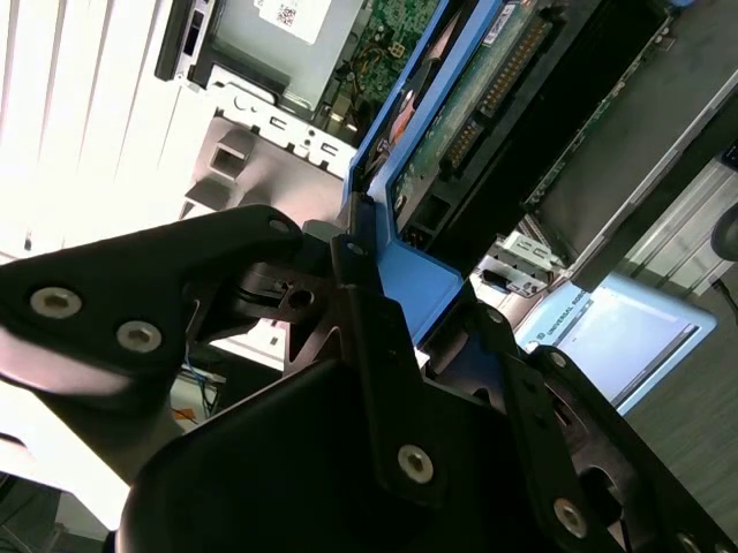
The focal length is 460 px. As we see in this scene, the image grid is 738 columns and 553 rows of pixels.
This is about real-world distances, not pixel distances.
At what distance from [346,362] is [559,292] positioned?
49.1cm

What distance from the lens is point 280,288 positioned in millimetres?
114

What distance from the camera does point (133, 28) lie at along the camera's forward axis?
42.9 cm

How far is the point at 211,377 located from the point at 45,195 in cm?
104.2

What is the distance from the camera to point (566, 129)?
0.388 feet

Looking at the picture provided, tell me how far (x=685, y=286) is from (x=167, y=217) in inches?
25.04

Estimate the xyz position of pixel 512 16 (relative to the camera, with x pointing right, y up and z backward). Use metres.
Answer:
(0.041, 0.072, -0.127)

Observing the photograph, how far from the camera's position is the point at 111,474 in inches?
2.43

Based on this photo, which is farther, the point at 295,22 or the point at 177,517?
the point at 295,22

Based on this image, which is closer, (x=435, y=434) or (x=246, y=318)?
(x=435, y=434)

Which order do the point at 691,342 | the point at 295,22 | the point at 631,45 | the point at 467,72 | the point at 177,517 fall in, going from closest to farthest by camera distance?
1. the point at 177,517
2. the point at 631,45
3. the point at 467,72
4. the point at 295,22
5. the point at 691,342

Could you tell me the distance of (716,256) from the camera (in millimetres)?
543

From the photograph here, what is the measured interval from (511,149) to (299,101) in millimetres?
221

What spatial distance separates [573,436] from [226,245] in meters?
0.092

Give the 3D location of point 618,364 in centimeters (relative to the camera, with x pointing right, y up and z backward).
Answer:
(32.7, -11.9, -59.1)

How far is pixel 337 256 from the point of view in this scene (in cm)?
11.7

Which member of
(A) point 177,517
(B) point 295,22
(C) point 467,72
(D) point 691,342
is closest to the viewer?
(A) point 177,517

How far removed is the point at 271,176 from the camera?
492mm

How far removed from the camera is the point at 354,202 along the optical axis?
6.11 inches

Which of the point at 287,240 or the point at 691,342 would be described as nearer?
the point at 287,240

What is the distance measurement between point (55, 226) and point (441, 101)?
55.1cm

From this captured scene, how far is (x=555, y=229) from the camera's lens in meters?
0.433

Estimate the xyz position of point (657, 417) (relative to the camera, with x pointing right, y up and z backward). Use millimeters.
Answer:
(1197, -595, -1865)
